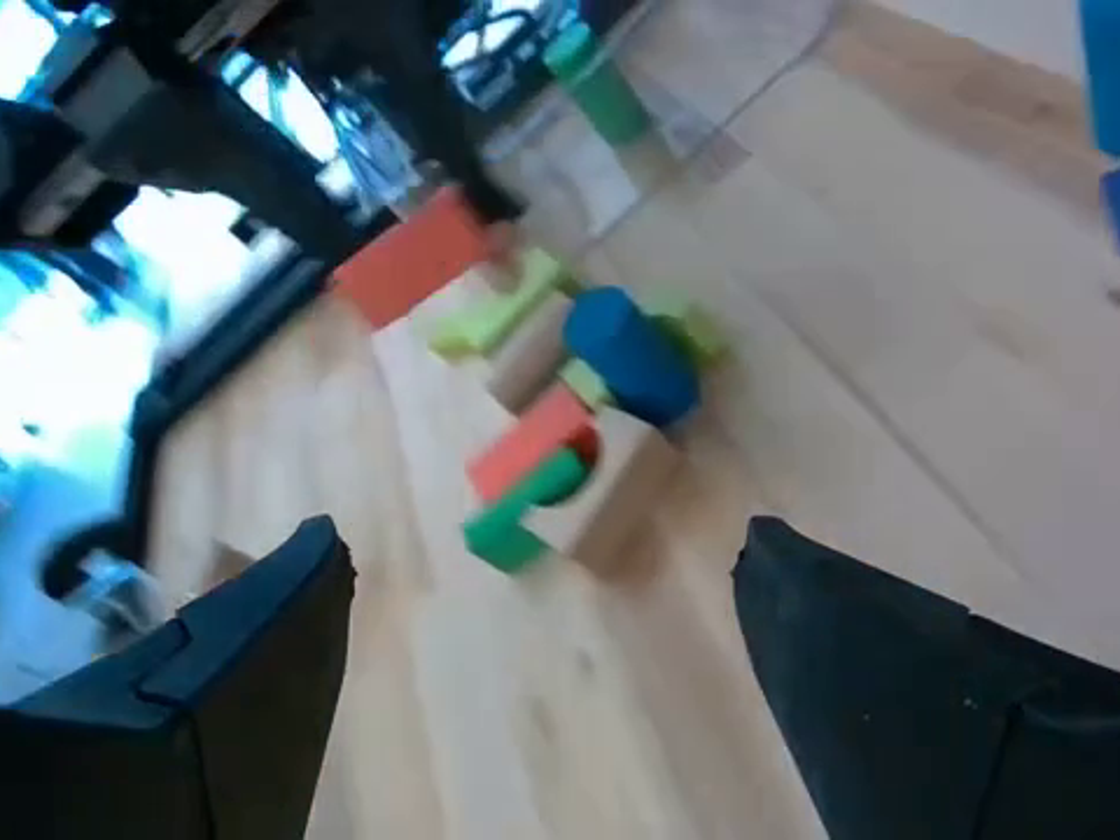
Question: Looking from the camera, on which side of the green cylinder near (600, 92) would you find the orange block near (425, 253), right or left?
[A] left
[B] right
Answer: [A]

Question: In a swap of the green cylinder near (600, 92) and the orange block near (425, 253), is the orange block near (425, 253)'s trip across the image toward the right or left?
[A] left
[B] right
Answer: [B]

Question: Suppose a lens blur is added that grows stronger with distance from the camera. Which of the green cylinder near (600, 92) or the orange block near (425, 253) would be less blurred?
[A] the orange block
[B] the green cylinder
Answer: [A]

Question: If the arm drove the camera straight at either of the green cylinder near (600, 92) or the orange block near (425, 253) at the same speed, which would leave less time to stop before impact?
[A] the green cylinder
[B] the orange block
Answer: [B]

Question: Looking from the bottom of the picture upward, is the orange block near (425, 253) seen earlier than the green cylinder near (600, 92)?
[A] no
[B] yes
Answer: [B]

